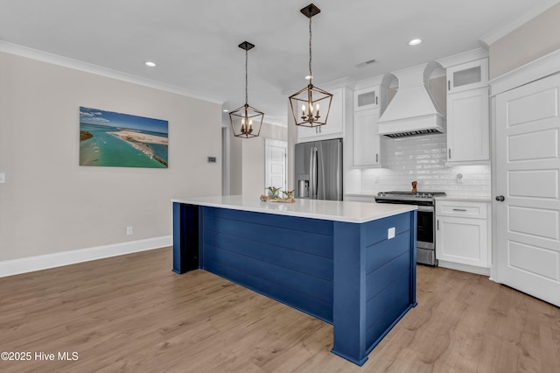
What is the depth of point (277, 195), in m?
2.902
